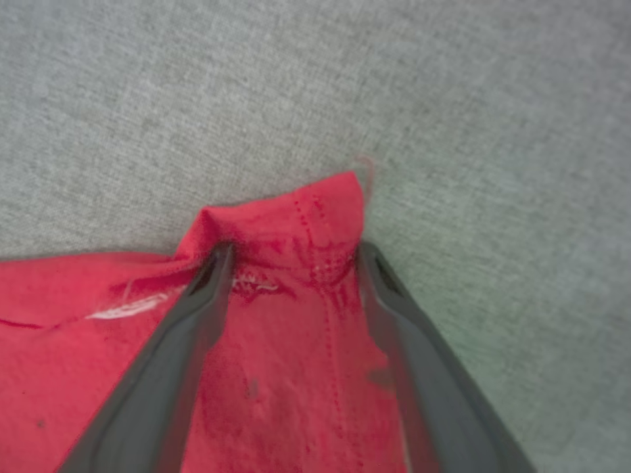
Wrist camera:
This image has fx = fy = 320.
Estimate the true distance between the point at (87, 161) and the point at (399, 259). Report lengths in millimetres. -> around 83 millimetres
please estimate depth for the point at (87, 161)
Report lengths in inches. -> around 2.9 inches
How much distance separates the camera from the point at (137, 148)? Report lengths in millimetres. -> around 75 millimetres
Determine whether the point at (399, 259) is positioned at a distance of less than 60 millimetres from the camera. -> no
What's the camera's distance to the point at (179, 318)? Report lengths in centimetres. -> around 7.0 centimetres
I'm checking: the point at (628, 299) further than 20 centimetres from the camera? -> no
